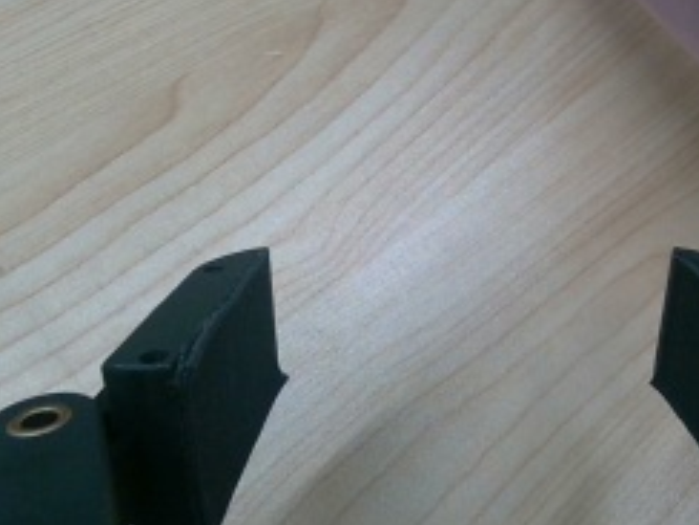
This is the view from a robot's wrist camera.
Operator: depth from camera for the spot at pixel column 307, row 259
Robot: 14.6 cm
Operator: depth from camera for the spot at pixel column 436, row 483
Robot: 11.4 cm
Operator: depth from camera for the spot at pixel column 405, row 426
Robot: 12.1 cm
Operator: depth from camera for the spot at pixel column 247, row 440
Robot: 9.2 cm
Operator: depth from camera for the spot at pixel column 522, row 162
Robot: 15.7 cm
